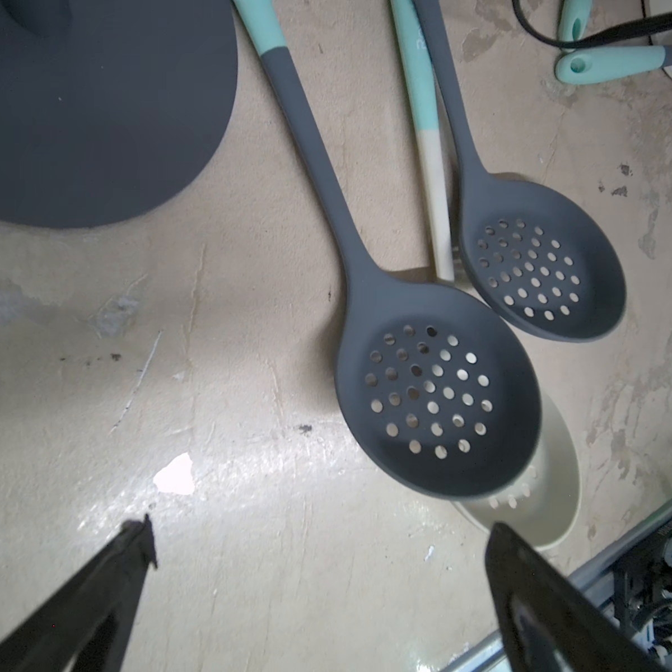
**Estimate how much forward motion is left before the fingertips draw even with the handle at 267,29. Use cm. Just the number.**
12.9

**What is the up/down distance the TCP must travel in the tool frame to align with the handle at 267,29? Use cm. Just the number. Count up as positive.**
12.0

**Is the handle at 267,29 to the gripper's left or to its right?**
left

